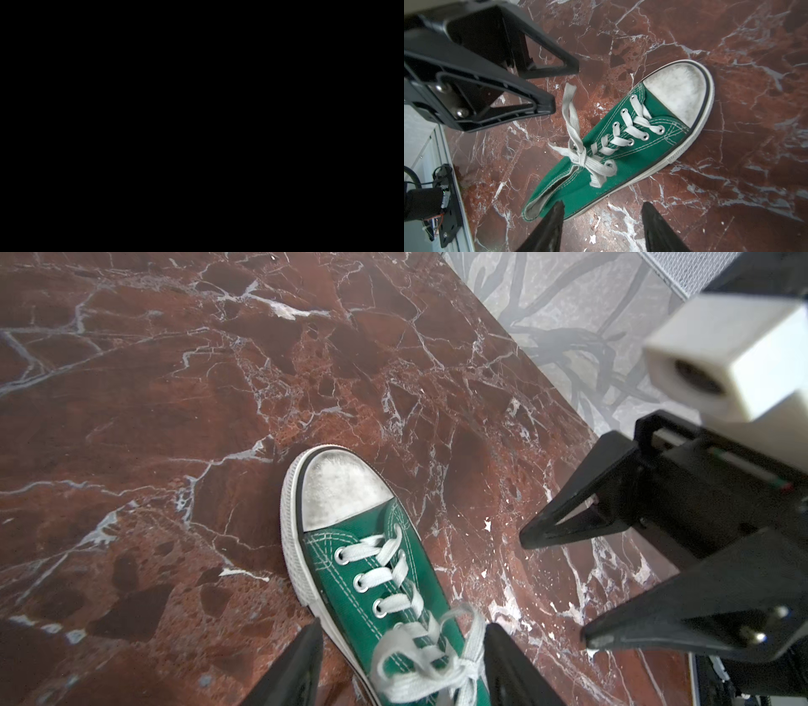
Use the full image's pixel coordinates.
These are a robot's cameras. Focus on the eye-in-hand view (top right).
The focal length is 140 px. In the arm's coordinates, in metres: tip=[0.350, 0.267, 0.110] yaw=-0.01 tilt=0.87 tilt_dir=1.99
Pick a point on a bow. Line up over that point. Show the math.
Bow: at (581, 158)
Spot straight below the gripper: (634, 192)
Offset right in the image ≈ -0.035 m
Offset up in the image ≈ 0.036 m
Image right, in the arm's axes = (cos(yaw), sin(yaw)) = (cos(-0.01), sin(-0.01)) = (1.000, -0.010)
Image up, in the arm's axes = (-sin(yaw), cos(yaw)) = (0.010, 1.000)
Move = offset right * image right + offset up * image up = -0.035 * (1.000, -0.010) + 0.036 * (0.010, 1.000) = (-0.035, 0.036) m
Goal = tip + move = (0.350, 0.267) + (-0.035, 0.036) = (0.315, 0.303) m
Distance to move = sqrt((-0.035)^2 + 0.036^2) = 0.050 m
Lined up already (within 0.02 m)? 0.050 >= 0.02, so no
